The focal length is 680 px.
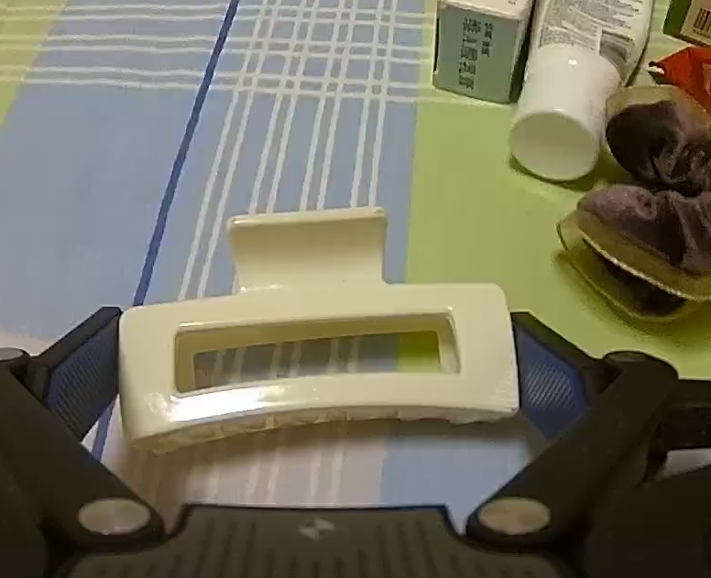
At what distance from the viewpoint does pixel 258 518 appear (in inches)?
2.58

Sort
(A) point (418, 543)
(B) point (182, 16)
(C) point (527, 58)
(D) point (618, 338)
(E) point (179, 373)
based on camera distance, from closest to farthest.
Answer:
(A) point (418, 543) → (E) point (179, 373) → (D) point (618, 338) → (C) point (527, 58) → (B) point (182, 16)

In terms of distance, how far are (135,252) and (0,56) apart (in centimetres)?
11.8

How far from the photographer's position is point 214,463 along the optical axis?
0.17 m

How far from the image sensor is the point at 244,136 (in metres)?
0.21

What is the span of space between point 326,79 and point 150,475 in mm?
139

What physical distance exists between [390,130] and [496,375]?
4.05 inches

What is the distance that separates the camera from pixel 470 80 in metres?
0.21

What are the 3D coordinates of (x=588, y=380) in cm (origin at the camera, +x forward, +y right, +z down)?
(11.0, 3.9, 1.6)

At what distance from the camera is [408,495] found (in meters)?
0.16

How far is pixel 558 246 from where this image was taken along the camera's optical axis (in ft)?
0.63

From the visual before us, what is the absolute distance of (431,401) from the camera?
0.14 metres

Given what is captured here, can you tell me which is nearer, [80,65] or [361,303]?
[361,303]

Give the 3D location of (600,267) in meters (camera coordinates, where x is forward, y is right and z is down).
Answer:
(0.177, 0.066, -0.004)

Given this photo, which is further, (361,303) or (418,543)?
(361,303)

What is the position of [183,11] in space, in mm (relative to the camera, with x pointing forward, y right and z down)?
(241, -66, -105)

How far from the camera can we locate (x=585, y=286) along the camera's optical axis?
0.18 m

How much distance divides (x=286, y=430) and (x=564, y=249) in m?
0.09

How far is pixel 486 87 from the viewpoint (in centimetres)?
21.0

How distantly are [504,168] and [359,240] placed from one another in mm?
74

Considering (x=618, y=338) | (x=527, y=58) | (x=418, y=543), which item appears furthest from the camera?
(x=527, y=58)

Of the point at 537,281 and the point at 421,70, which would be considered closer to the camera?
the point at 537,281
